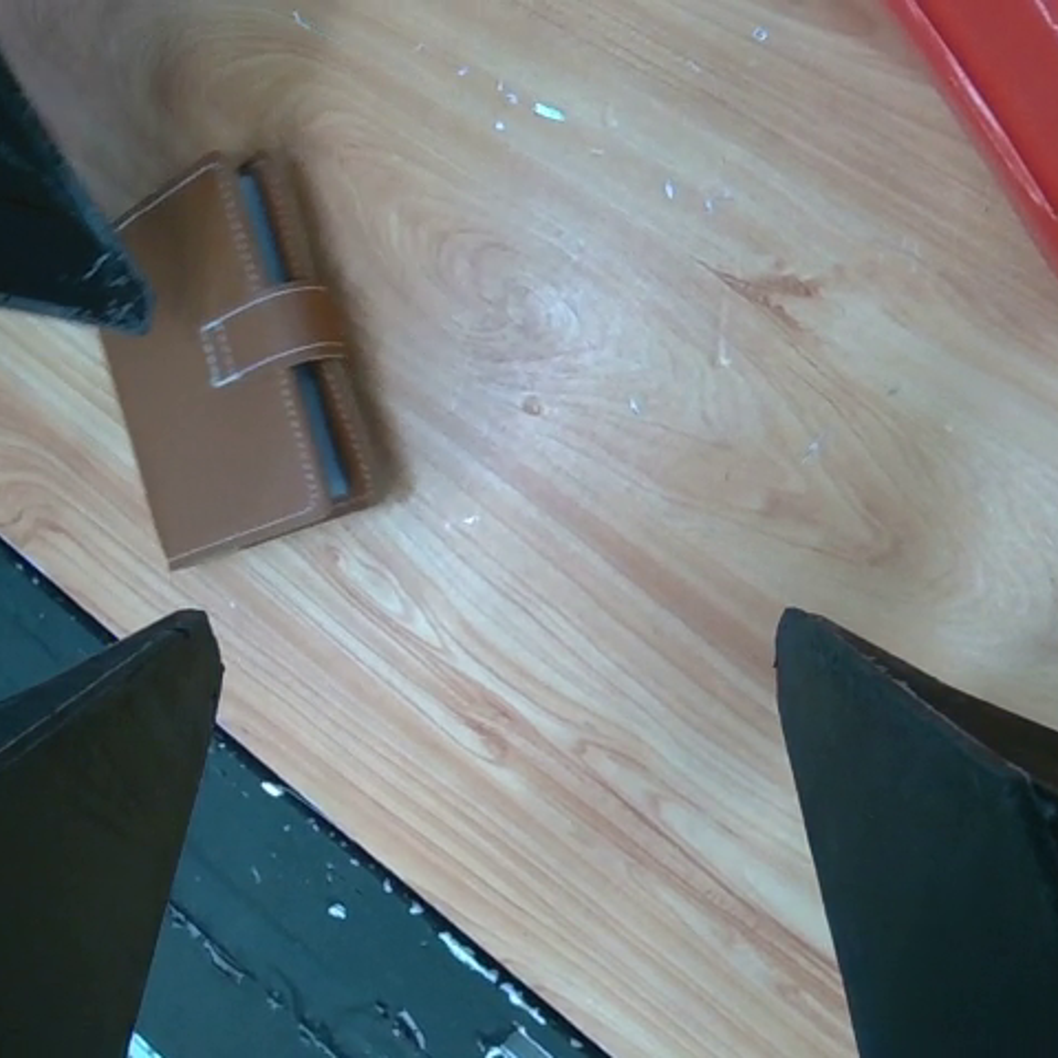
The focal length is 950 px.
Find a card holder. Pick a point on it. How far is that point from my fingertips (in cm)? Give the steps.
Where the fingertips would meet: at (457, 638), depth ≈ 14.9 cm
Card holder: at (241, 413), depth ≈ 25.8 cm
Forward = object depth - fingertip depth = 25.8 - 14.9 = 10.9 cm
Right of the fingertips ≈ -6.3 cm
Down from the fingertips ≈ -4.8 cm
Distance = √(forward² + right² + down²) = √(10.9² + (-6.3)² + (-4.8)²) = 13.5 cm
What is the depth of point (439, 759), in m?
0.282
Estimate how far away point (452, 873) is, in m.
0.286
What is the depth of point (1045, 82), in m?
0.171
